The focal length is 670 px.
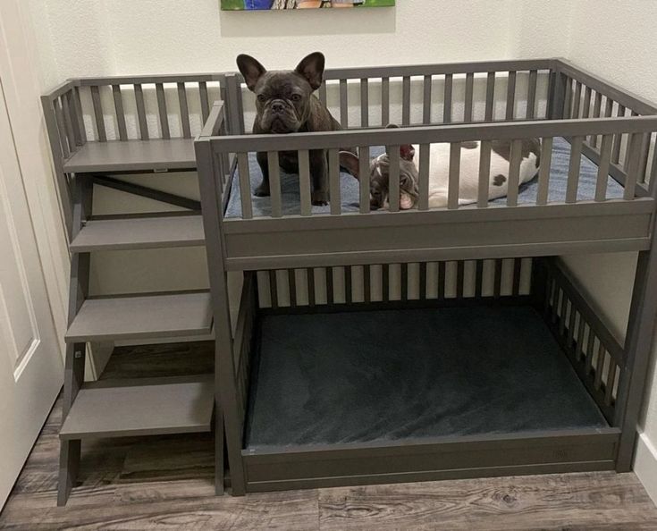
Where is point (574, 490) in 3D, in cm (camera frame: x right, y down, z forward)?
(70, 64, 190)

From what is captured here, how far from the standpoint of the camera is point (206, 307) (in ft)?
6.72

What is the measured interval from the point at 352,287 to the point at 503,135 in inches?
48.1

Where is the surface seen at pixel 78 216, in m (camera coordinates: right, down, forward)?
(-0.81, -0.16, 2.15)

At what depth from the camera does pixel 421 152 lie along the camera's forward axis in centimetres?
156

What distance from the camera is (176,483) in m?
1.99

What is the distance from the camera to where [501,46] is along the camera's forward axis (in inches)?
94.8

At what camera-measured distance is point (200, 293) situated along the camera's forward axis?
2139mm

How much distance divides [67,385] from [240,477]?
60cm

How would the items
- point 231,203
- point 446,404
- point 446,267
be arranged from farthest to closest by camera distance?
point 446,267, point 446,404, point 231,203

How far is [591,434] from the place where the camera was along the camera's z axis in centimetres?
191

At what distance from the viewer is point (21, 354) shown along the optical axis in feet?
6.81

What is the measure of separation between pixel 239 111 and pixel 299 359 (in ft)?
2.96

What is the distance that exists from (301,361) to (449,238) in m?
0.94

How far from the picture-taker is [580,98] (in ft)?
7.13

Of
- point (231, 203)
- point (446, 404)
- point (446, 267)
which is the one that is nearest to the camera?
point (231, 203)

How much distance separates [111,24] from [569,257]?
5.95 ft

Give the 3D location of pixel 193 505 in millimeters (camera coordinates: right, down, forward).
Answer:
(-385, 685, 1898)

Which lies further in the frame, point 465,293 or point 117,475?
point 465,293

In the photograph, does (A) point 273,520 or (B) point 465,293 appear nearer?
(A) point 273,520

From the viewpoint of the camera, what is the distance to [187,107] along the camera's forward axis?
2318 millimetres

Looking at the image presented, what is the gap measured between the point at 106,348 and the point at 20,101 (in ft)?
3.37
